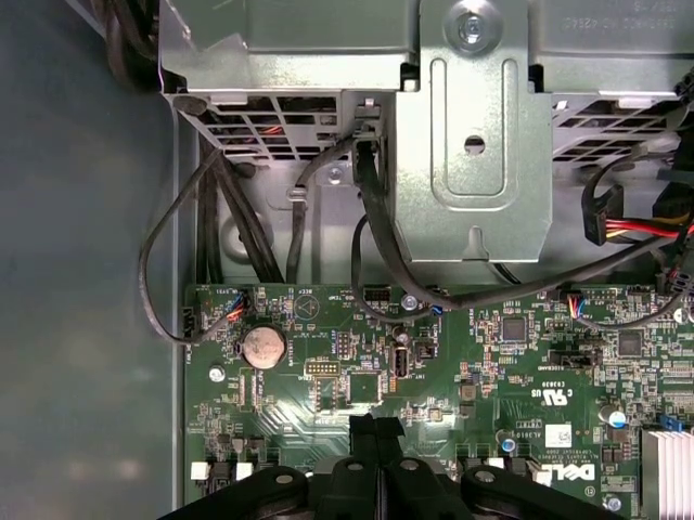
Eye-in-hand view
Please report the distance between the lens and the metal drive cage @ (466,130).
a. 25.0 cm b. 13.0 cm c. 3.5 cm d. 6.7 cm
b.
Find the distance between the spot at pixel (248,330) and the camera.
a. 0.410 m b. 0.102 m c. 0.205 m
c.
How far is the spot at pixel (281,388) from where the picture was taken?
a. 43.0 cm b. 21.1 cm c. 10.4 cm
b.
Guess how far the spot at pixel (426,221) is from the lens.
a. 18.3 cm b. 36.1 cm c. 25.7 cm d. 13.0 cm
d.
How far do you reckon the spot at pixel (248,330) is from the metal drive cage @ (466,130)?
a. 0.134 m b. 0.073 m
a.
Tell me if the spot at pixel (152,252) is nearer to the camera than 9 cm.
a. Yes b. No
b.
